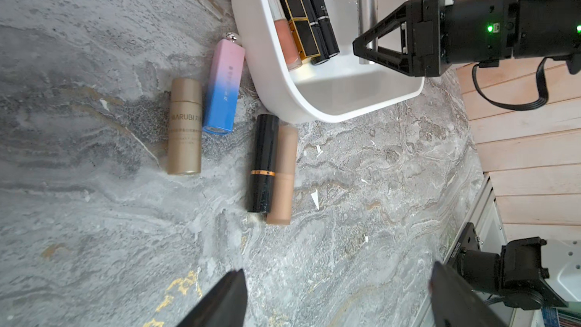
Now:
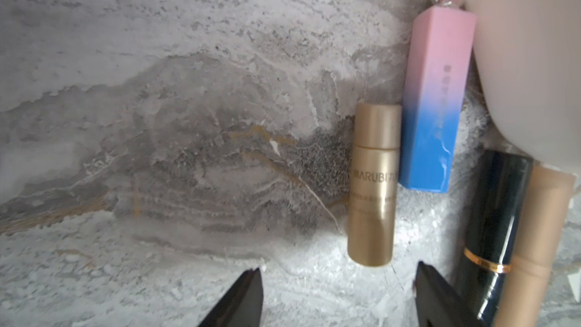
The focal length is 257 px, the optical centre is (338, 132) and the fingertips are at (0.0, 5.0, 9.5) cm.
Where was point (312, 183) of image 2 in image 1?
[136, 132]
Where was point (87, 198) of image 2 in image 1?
out of view
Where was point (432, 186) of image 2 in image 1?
[224, 127]
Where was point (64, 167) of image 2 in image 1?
out of view
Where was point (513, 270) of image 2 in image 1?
[275, 179]
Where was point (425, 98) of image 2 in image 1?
[218, 81]
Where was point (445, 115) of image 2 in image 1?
[229, 89]
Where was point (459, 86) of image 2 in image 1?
[237, 77]
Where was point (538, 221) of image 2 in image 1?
[284, 151]
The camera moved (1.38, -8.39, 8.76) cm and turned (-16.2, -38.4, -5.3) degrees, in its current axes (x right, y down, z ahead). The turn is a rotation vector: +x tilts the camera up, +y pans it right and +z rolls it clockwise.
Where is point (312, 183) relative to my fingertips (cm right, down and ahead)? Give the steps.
Same point in image 1: (136, 132)
Lens distortion: small
With the camera's turn undone = (136, 132) rotated by (16.2, 38.4, 5.3) degrees = (340, 55)
Parallax in y = 55 − 183 = -128 px
Pixels from centre = 55 − 132 = -77 px
Depth = (focal length × move down − pixels from centre × move ahead) ÷ parallax = (257 × (-8.39) − (-77) × 8.76) ÷ (-128) = (-2156.23 − (-674.52)) ÷ (-128) = -1481.71 ÷ (-128) = 11.6 cm
Right of the camera = (x − centre x) × depth ÷ focal length = (312 − 338) × 11.6 ÷ 257 = -1.2 cm
Down from the camera = (y − centre y) × depth ÷ focal length = (183 − 132) × 11.6 ÷ 257 = 2.3 cm
From the fingertips = (right, down, depth) − fingertips = (-1.2, 2.3, 11.6) − (0.0, 5.0, 9.5) = (-1.2, -2.7, 2.1) cm
Is that point where the fingertips would close? no
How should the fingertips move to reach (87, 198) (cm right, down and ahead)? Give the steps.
Same point in image 1: out of view, so can't triangulate
Depth by eye ≈ 10.6 cm
Right of the camera = (x − centre x) × depth ÷ focal length = (87 − 338) × 10.6 ÷ 257 = -10.4 cm
Down from the camera = (y − centre y) × depth ÷ focal length = (198 − 132) × 10.6 ÷ 257 = 2.7 cm
From the fingertips = (right, down, depth) − fingertips = (-10.4, 2.7, 10.6) − (0.0, 5.0, 9.5) = (-10.4, -2.3, 1.1) cm
Is that point where the fingertips would close? no
